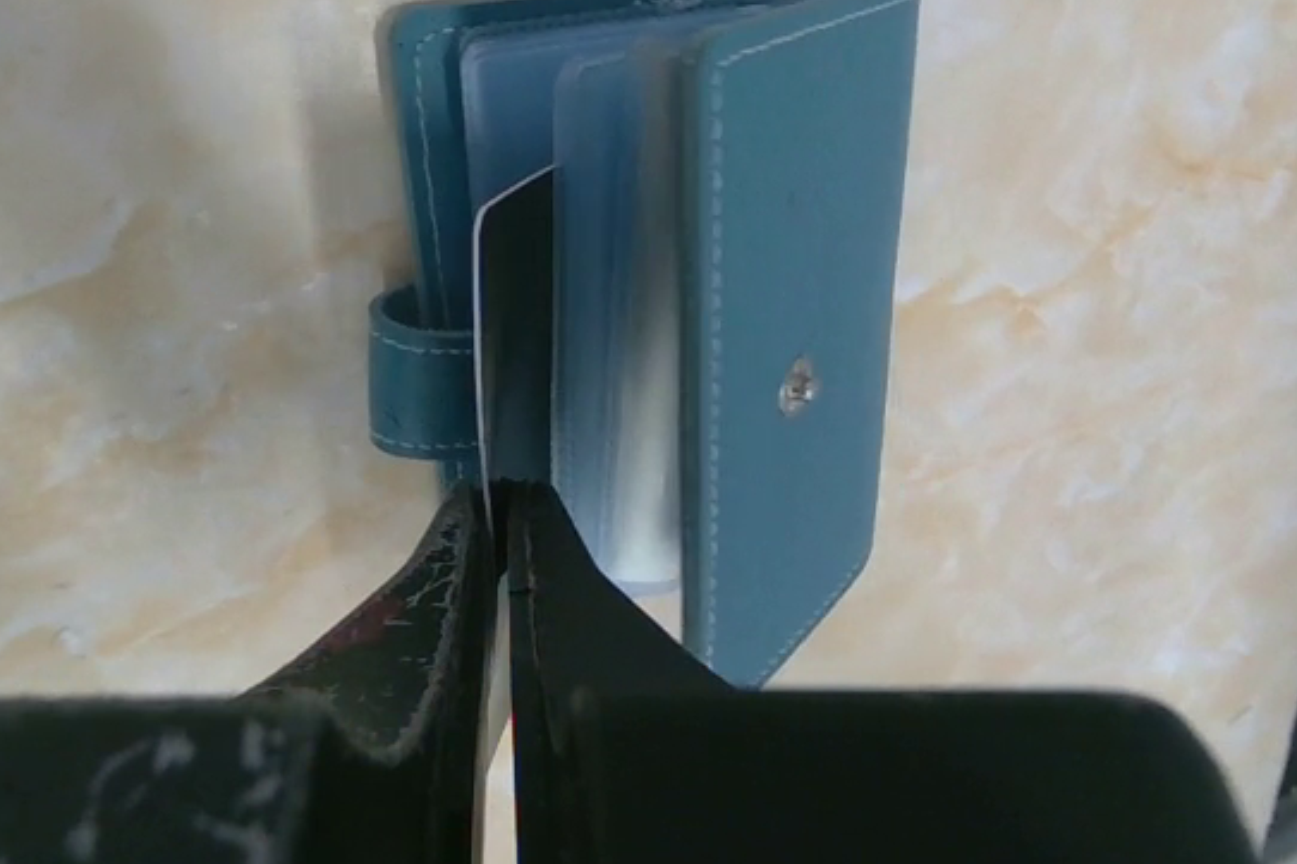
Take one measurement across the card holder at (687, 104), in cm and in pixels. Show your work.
Physical size ≈ 8.5 cm
Edge pixels: (373, 307), (887, 326)
Size in the image = √((887 − 373)² + (326 − 307)²) = 514 px
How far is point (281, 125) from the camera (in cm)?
14.8
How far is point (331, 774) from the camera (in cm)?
3.6
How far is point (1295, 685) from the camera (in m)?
0.319
